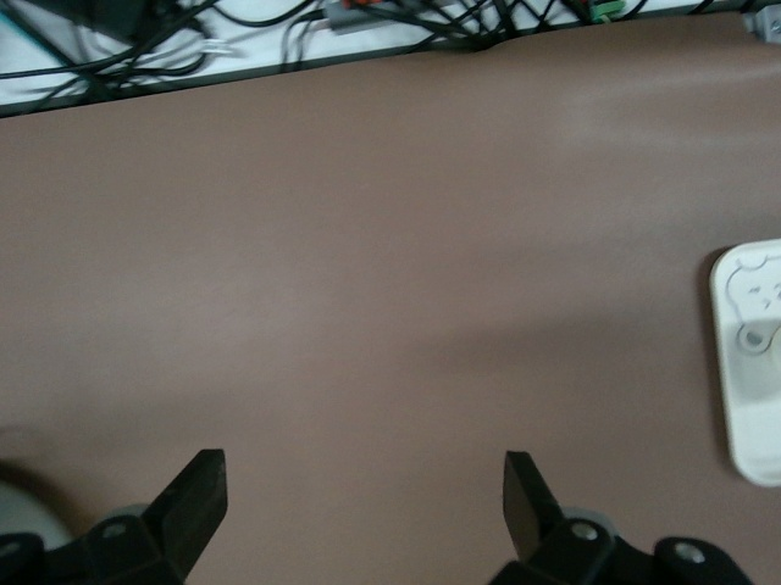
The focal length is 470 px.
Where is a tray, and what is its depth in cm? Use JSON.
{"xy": [747, 404], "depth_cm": 43.4}
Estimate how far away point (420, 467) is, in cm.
44.2
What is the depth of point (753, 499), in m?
0.439
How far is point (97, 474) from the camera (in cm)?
44.5
